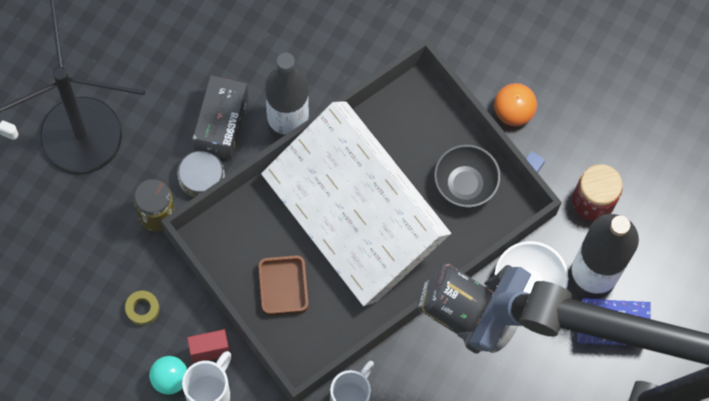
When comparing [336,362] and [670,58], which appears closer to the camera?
[336,362]

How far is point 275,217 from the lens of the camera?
3294mm

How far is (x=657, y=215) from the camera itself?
3.316m

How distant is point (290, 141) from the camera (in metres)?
3.282

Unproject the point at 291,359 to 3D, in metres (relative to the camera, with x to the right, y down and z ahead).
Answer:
(-0.113, 0.285, 3.211)

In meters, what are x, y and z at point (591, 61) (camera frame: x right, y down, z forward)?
(0.450, -0.264, 3.409)

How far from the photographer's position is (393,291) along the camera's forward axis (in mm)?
3256

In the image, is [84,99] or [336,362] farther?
[84,99]

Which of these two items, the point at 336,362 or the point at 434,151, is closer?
the point at 336,362

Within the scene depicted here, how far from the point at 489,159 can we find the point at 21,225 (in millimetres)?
865

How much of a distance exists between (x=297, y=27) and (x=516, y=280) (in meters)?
0.859

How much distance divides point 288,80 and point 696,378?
0.879 m

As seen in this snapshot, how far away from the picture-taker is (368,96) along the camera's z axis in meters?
3.362

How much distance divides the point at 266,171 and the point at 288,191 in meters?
0.057

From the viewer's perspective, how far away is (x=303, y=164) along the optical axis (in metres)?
3.235

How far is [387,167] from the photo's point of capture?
124.95 inches

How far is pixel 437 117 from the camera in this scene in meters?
3.363

